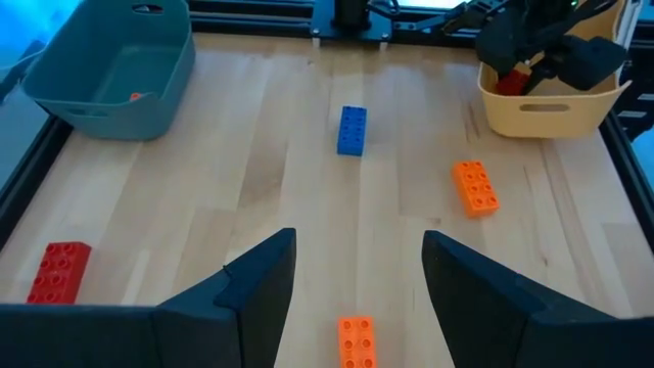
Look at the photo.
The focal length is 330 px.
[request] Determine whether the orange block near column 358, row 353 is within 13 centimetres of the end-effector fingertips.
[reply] No.
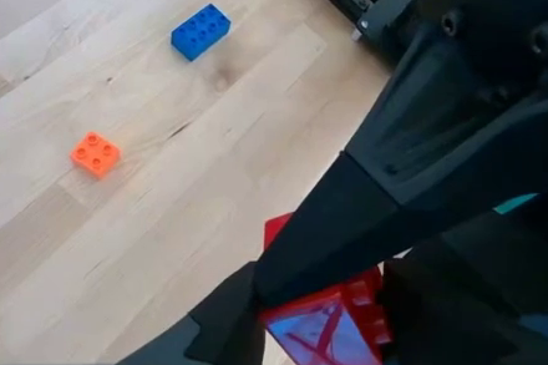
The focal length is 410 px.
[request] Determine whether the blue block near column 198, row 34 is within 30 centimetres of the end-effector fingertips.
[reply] No.
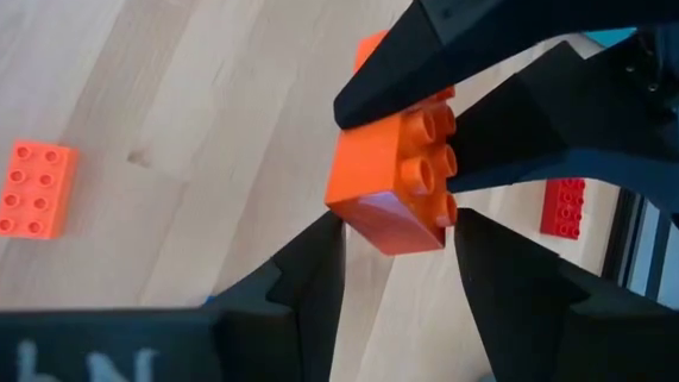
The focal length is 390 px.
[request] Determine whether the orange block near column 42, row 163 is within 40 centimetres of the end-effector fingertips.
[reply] Yes.
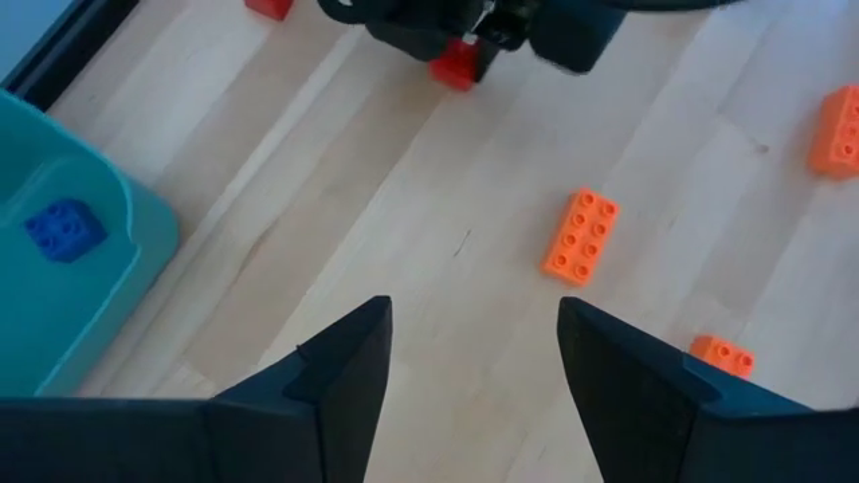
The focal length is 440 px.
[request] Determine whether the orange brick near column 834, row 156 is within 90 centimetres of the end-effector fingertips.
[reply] Yes.
